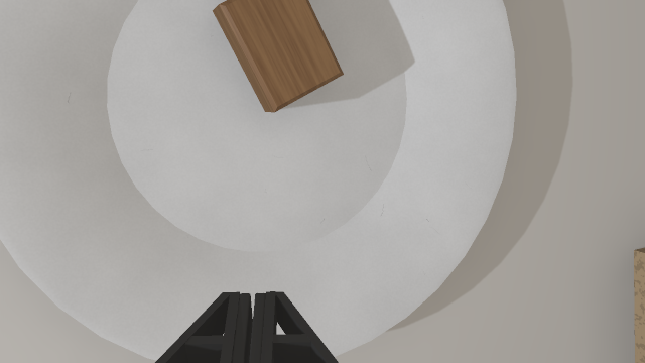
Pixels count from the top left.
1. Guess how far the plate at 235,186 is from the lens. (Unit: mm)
221 millimeters
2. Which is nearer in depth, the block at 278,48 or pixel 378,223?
the block at 278,48
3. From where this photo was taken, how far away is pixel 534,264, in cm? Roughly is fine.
27 centimeters
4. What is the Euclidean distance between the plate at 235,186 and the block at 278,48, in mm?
54 millimeters
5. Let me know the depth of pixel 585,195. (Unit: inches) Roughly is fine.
11 inches
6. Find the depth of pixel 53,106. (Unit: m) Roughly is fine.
0.19 meters
